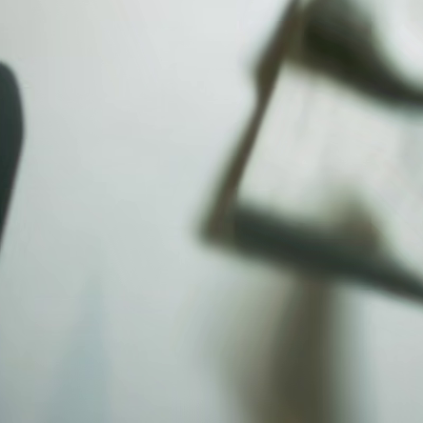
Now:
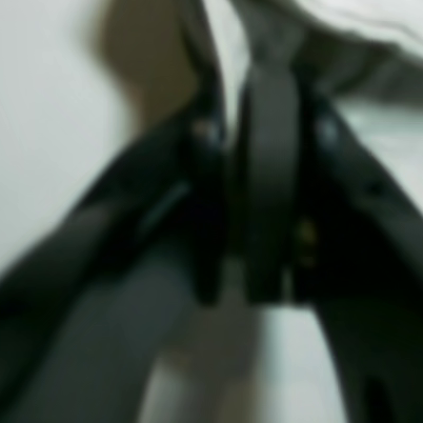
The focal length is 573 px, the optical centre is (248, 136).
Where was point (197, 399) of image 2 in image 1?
[279, 381]
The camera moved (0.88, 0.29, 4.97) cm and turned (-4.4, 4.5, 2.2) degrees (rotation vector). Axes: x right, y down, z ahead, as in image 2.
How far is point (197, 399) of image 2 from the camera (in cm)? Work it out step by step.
In image 1: (279, 381)
Lens distortion: small
Without the rotation = (279, 381) rotated by (4.4, -4.5, -2.2) degrees = (242, 330)
Disparity in y = 330 − 399 = -69 px
Pixels from centre = 330 − 136 = 194 px
Depth = (focal length × move down − pixels from centre × move ahead) ÷ disparity = (573 × 0.29 − 194 × 4.97) ÷ (-69) = (166.17 − 964.18) ÷ (-69) = -798.01 ÷ (-69) = 11.6 cm
